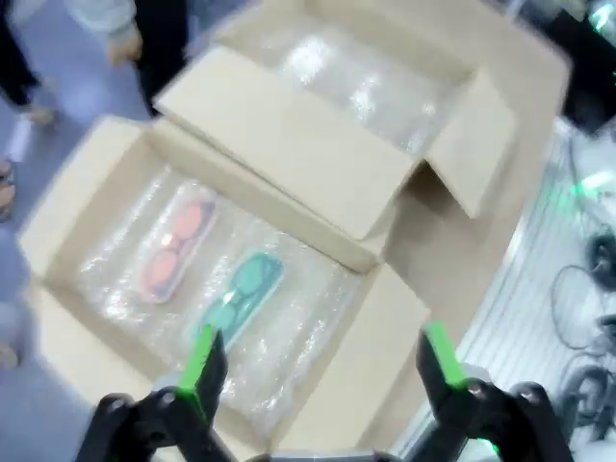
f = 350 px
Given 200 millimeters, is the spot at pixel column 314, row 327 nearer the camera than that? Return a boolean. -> False
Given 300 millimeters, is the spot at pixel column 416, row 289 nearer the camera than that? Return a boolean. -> False
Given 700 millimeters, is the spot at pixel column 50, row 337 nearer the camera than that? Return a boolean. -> True
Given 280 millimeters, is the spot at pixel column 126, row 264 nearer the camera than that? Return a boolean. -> False
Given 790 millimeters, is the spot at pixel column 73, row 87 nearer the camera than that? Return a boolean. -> False
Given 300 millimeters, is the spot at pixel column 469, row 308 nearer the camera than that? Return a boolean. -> False
